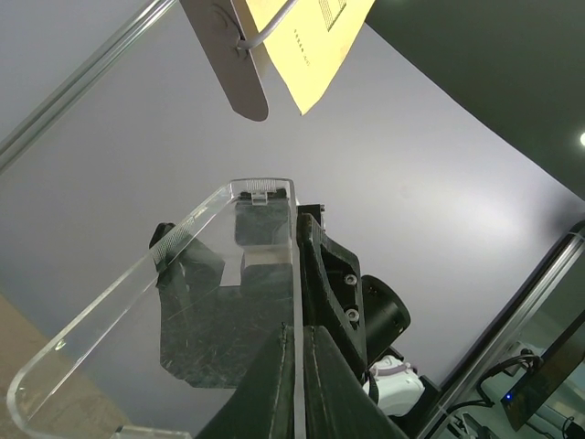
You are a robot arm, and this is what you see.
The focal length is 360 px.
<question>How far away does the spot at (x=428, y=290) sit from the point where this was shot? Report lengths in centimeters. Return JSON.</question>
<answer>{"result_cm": 75.3}</answer>
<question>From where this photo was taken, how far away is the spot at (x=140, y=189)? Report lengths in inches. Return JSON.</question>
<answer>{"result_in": 29.9}</answer>
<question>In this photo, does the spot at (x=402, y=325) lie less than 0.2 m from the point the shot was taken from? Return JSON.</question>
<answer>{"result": false}</answer>
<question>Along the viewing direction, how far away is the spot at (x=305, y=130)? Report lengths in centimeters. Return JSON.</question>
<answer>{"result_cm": 79.0}</answer>
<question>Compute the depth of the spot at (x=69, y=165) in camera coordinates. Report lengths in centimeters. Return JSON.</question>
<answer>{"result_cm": 76.0}</answer>
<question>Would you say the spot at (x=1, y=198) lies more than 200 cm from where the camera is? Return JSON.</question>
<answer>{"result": false}</answer>
